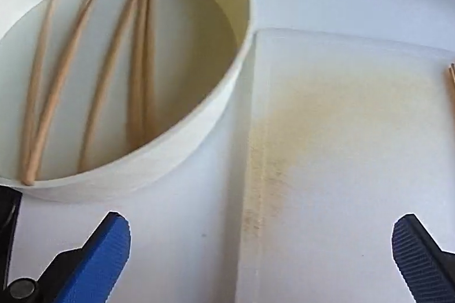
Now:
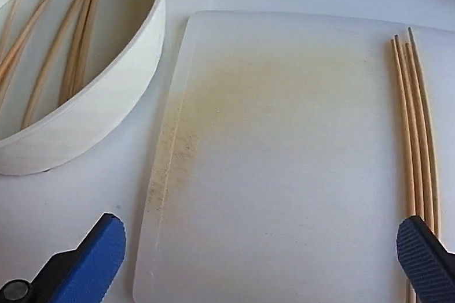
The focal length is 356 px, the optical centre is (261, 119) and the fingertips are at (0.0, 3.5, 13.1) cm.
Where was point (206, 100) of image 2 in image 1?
[289, 123]
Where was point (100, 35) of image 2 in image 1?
[166, 47]
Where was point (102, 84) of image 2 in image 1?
[208, 110]
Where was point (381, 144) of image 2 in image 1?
[450, 168]
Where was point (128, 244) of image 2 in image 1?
[220, 274]
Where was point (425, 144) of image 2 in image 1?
out of view
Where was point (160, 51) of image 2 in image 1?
[238, 70]
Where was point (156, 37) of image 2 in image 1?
[242, 57]
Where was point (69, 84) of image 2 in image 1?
[139, 100]
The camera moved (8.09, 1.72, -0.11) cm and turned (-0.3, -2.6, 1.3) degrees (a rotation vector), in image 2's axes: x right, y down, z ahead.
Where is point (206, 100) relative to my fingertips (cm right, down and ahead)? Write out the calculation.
Match in image 1: (289, 123)
Lens distortion: small
Without the rotation = (289, 123) rotated by (0.3, 2.6, -1.3) degrees = (305, 120)
Disparity in x = 305 - 206 = 99 px
Pixels from centre = 305 - 261 = 44 px
Depth = (focal length * move right - pixels from centre * move ahead) / disparity = (356 * 8.09 - 44 * (-0.11)) / 99 = (2880.04 - (-4.84)) / 99 = 2884.88 / 99 = 29.1 cm
Right of the camera = (x - centre x) * depth / focal length = (206 - 261) * 29.1 / 356 = -4.5 cm
Down from the camera = (y - centre y) * depth / focal length = (100 - 119) * 29.1 / 356 = -1.6 cm
Offset = (right, down, depth) - fingertips = (-4.5, -1.6, 29.1) - (0.0, 3.5, 13.1) = (-4.5, -5.1, 16.0) cm
Would closing now pinch that exact spot? no
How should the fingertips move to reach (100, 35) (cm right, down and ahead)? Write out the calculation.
Match in image 1: (166, 47)
Lens distortion: too large to triangulate
Depth by eye: about 30.8 cm
Right of the camera: about -15.4 cm
Down from the camera: about -8.0 cm
Offset = (right, down, depth) - fingertips = (-15.4, -8.0, 30.8) - (0.0, 3.5, 13.1) = (-15.4, -11.5, 17.7) cm
Would closing now pinch that exact spot? no
